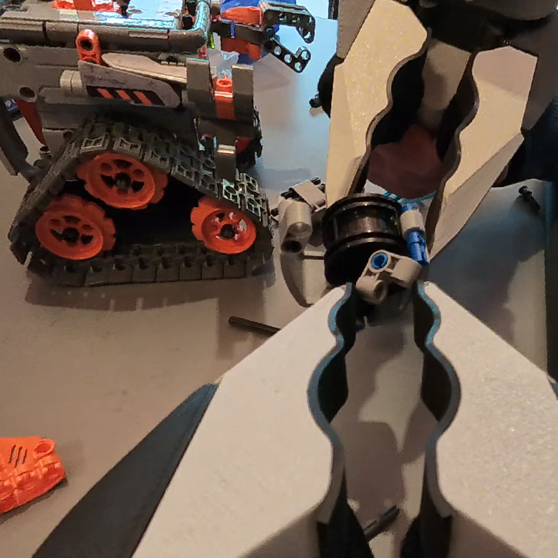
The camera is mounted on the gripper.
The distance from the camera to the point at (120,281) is 29 cm.
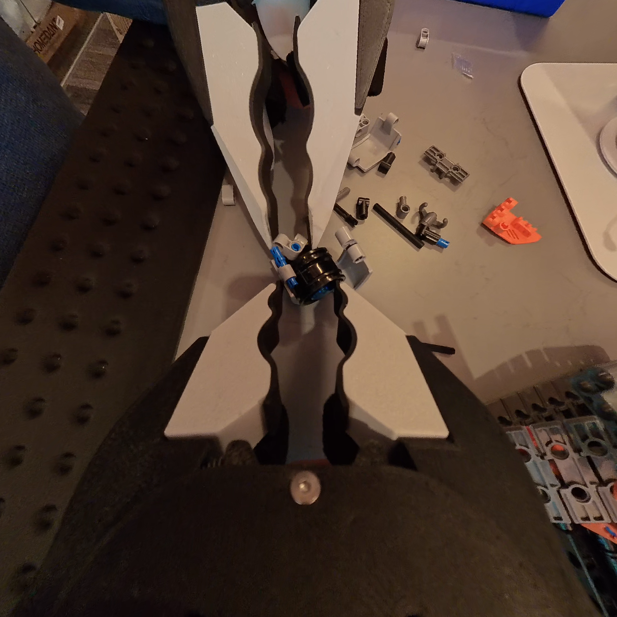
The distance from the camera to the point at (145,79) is 19 cm.
